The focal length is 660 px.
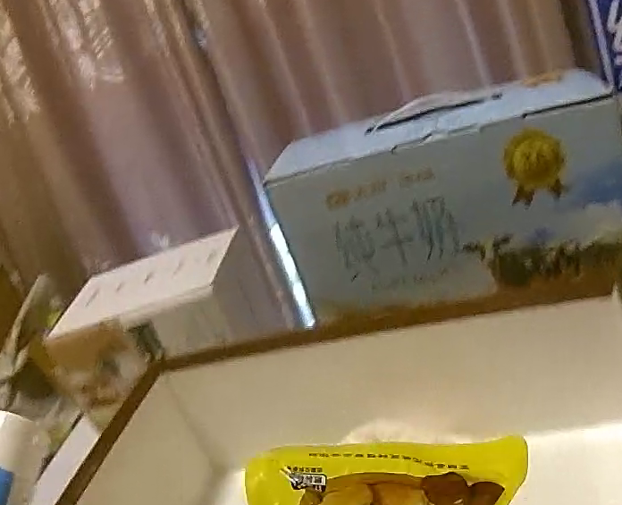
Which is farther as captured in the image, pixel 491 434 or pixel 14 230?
pixel 14 230

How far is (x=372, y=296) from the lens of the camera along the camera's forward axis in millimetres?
541

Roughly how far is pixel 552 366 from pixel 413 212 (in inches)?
6.32

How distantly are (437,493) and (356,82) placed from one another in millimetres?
1373

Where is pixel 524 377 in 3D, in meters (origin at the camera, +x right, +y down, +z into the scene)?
(0.142, 0.082, 0.424)

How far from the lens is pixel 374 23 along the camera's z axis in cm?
141.3

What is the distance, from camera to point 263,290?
678mm

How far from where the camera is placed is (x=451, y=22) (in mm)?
1333

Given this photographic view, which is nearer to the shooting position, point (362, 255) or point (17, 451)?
point (17, 451)

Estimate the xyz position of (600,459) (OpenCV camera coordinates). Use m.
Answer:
(0.193, 0.134, 0.398)

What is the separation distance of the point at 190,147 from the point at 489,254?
3.883ft

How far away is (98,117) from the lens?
62.57 inches

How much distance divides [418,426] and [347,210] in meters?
0.172

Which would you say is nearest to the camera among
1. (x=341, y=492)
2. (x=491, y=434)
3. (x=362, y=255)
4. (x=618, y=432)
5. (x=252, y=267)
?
(x=341, y=492)

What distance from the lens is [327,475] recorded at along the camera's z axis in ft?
0.511

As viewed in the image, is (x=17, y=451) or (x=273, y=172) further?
(x=273, y=172)

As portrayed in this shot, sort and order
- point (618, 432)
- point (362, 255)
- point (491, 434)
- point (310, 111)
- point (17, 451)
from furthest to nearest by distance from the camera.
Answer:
point (310, 111) > point (362, 255) > point (491, 434) > point (618, 432) > point (17, 451)

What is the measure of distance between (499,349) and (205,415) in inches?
9.20

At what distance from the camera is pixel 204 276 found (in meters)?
0.579

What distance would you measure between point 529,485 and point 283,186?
28.4 centimetres

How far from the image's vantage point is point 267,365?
47.3 centimetres

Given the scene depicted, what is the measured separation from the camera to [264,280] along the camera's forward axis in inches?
27.35

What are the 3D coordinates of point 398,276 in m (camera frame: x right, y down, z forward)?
(0.069, 0.019, 0.530)
